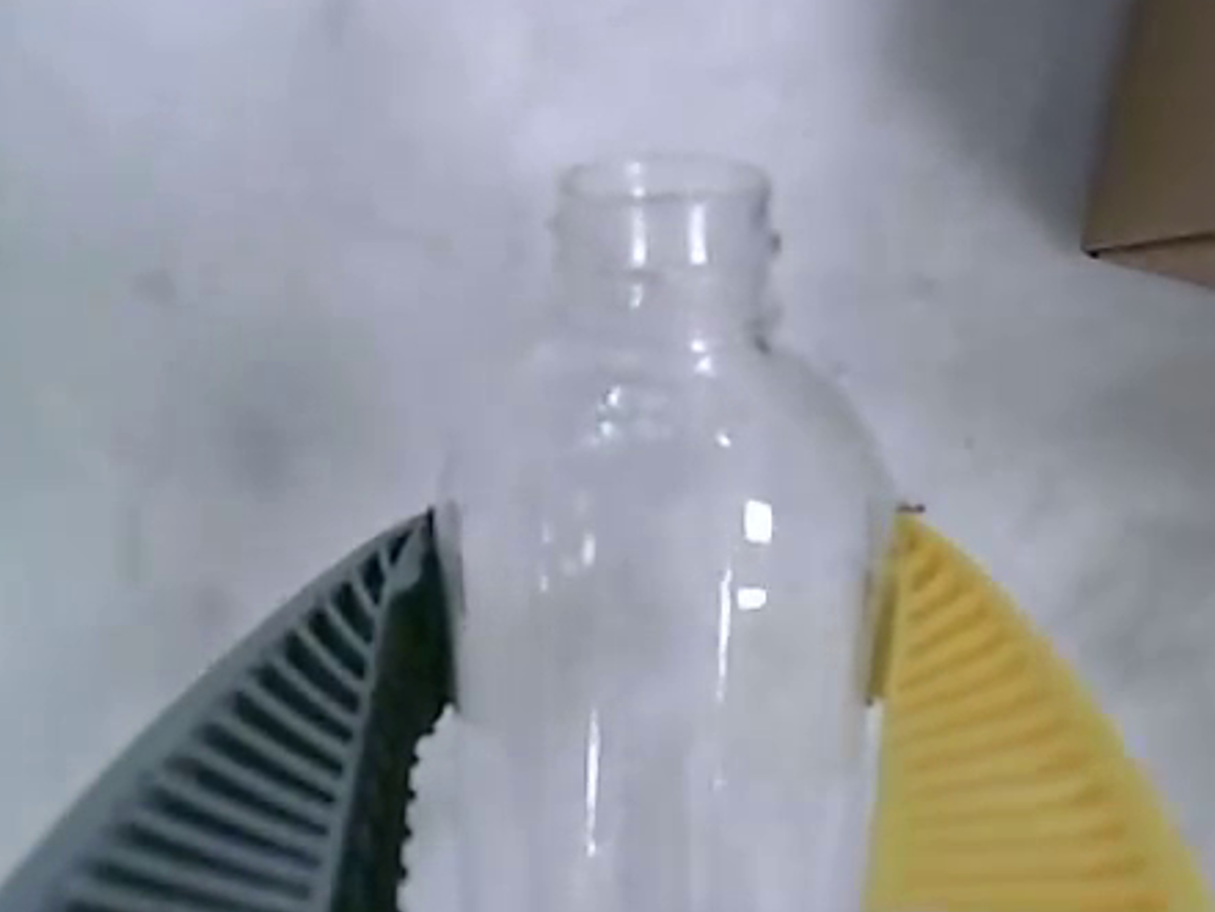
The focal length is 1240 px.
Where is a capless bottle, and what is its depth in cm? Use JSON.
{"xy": [668, 392], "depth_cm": 13.1}
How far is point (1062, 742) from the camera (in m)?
0.098
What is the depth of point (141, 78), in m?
0.154
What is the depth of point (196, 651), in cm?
15.4
